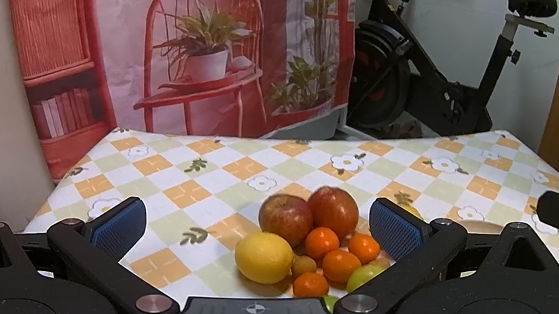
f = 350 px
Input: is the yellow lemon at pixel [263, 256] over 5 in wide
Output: No
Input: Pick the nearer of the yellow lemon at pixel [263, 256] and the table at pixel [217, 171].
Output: yellow lemon
